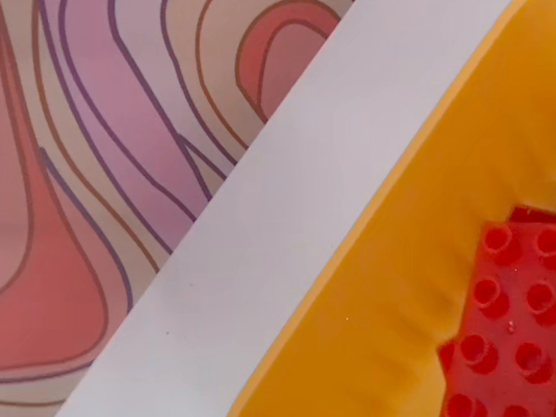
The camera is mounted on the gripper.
The real-world distance between the spot at pixel (417, 212) and the spot at pixel (295, 243) is approximately 137mm.
In camera coordinates, the spot at pixel (90, 151) has a depth of 441mm.
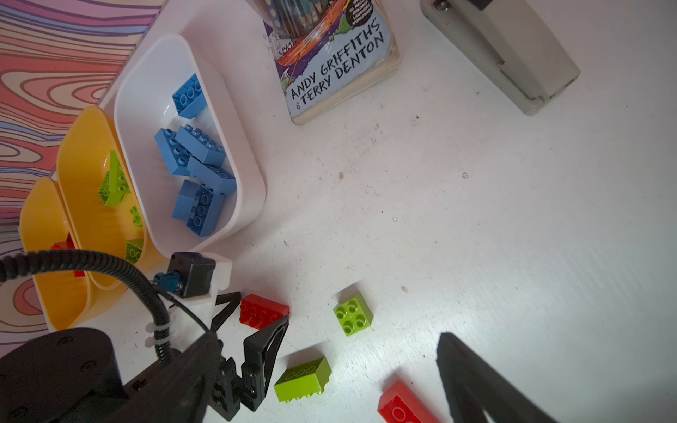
The real-world distance between the spot at pixel (467, 236) and the spot at pixel (607, 326) is approximately 120mm.
In camera coordinates, the spot at pixel (597, 109) has a depth of 193mm.
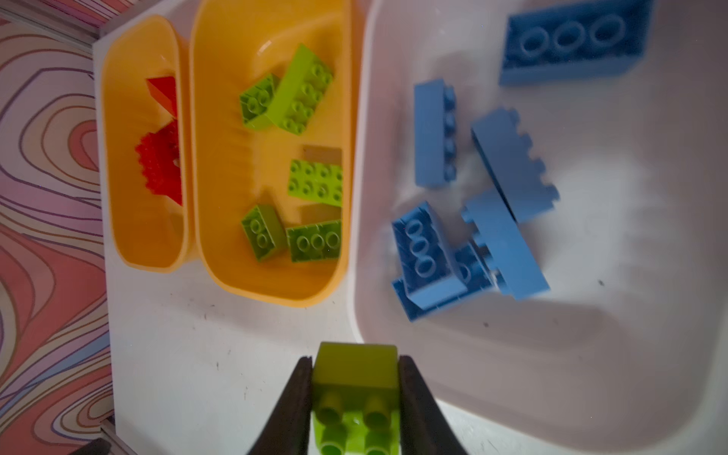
The real-world distance between the spot at pixel (551, 155) and the spot at pixel (123, 210) is approximately 457mm.
In camera coordinates, the spot at pixel (319, 330) has a depth of 264mm.
